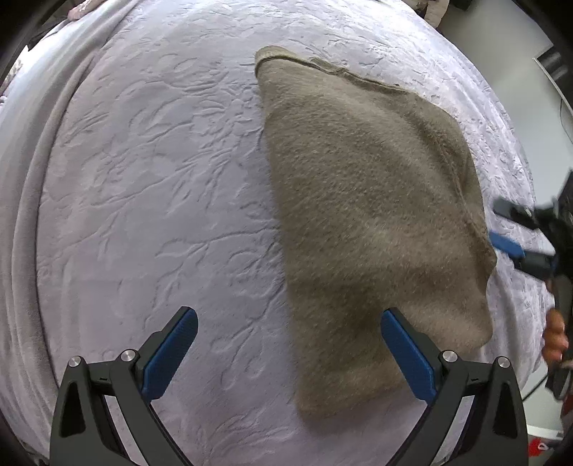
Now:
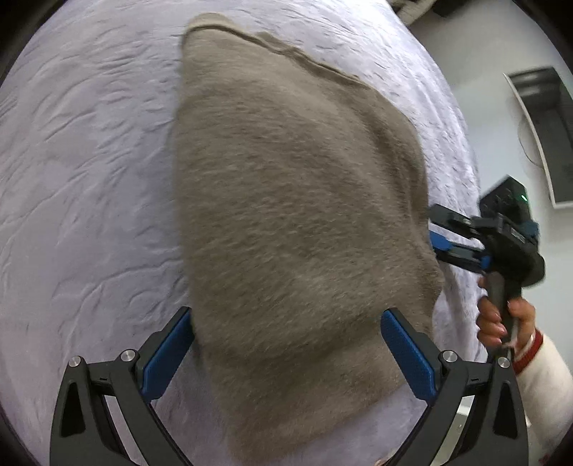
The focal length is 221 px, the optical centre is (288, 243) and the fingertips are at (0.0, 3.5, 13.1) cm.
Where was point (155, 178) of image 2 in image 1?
[253, 169]
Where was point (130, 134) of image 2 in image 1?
[228, 138]
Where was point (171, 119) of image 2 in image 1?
[259, 127]
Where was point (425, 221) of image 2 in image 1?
[479, 205]
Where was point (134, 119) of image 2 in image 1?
[229, 127]
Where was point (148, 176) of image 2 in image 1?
[247, 168]
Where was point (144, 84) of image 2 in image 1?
[231, 102]
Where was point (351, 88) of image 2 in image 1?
[393, 96]
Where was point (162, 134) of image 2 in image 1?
[254, 138]
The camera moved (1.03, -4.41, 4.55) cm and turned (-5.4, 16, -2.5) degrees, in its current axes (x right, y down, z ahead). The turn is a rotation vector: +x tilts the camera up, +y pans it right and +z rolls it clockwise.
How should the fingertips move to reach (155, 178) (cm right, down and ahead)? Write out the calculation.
In image 1: (253, 169)
Lens distortion: too large to triangulate
Depth by eye ≈ 11.3 cm
Right of the camera ≈ -8.2 cm
Down from the camera ≈ -4.0 cm
Offset = (right, down, depth) − fingertips = (-8.2, -4.0, 11.3) − (0.0, 3.5, 13.1) = (-8.2, -7.5, -1.8) cm
Between the fingers? no
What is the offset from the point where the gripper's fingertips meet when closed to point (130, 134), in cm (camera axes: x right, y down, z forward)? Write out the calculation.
In image 1: (228, 138)
Lens distortion: too large to triangulate
Depth by eye ≈ 11.1 cm
Right of the camera ≈ -11.0 cm
Down from the camera ≈ -7.6 cm
Offset = (right, down, depth) − fingertips = (-11.0, -7.6, 11.1) − (0.0, 3.5, 13.1) = (-11.0, -11.1, -2.0) cm
Between the fingers? no
